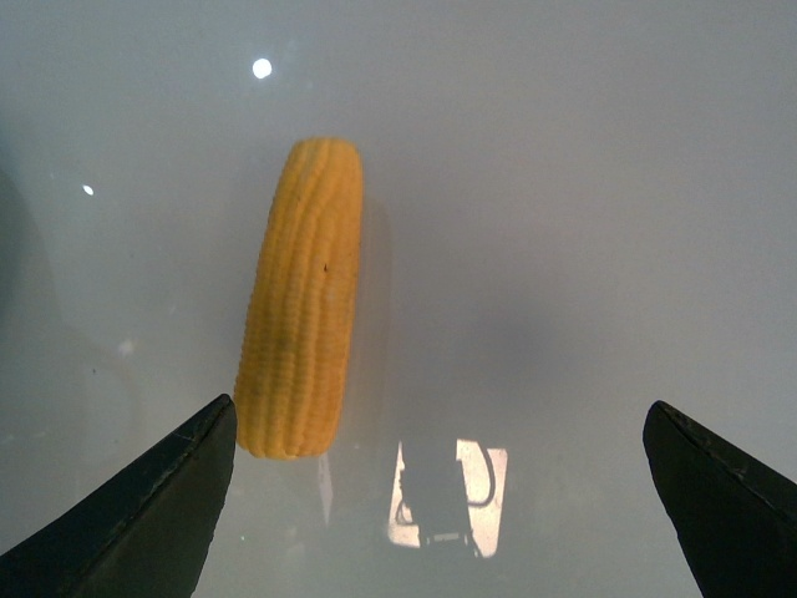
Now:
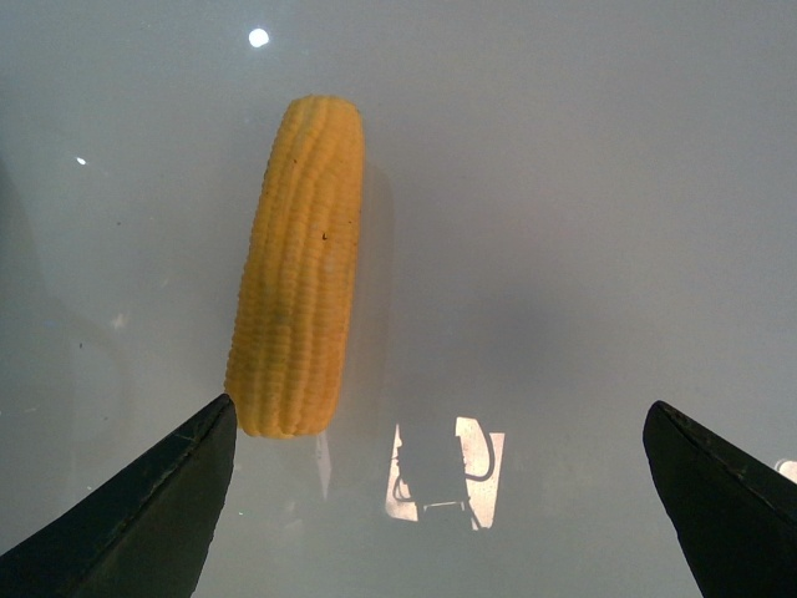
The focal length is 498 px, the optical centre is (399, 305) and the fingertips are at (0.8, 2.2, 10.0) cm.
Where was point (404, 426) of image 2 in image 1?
[405, 448]
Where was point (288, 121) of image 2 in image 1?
[292, 161]
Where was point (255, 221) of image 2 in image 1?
[262, 254]
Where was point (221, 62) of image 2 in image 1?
[227, 93]
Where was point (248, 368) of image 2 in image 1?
[254, 392]
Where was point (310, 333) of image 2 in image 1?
[313, 358]
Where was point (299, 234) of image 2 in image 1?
[302, 266]
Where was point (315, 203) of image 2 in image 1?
[317, 237]
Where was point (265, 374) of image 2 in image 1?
[270, 398]
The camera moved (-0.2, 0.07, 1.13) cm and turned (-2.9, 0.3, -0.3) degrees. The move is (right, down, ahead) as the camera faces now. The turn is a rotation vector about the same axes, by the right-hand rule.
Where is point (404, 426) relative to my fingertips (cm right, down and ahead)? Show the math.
In image 1: (405, 448)
Lens distortion: small
Without the rotation = (405, 448) rotated by (2.9, -0.3, 0.3) degrees = (402, 421)
Shift in y = 421 - 426 = -5 px, too small to triangulate
Estimated depth ≈ 25.0 cm
Right of the camera = (x - centre x) * depth / focal length = (404 - 399) * 25.0 / 498 = 0.3 cm
Down from the camera = (y - centre y) * depth / focal length = (426 - 305) * 25.0 / 498 = 6.1 cm
Offset = (right, down, depth) - fingertips = (0.3, 6.1, 25.0) - (0.8, 2.2, 10.0) = (-0.5, 3.9, 15.0) cm
Would closing now pinch that exact spot? no
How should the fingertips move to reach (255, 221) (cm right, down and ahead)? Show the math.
In image 1: (262, 254)
Lens distortion: small
Without the rotation = (262, 254) rotated by (2.9, -0.3, 0.3) degrees = (259, 228)
Shift in y = 228 - 221 = 7 px, too small to triangulate
Estimated depth ≈ 21.5 cm
Right of the camera = (x - centre x) * depth / focal length = (255 - 399) * 21.5 / 498 = -6.2 cm
Down from the camera = (y - centre y) * depth / focal length = (221 - 305) * 21.5 / 498 = -3.6 cm
Offset = (right, down, depth) - fingertips = (-6.2, -3.6, 21.5) - (0.8, 2.2, 10.0) = (-7.0, -5.8, 11.5) cm
Would closing now pinch that exact spot? no
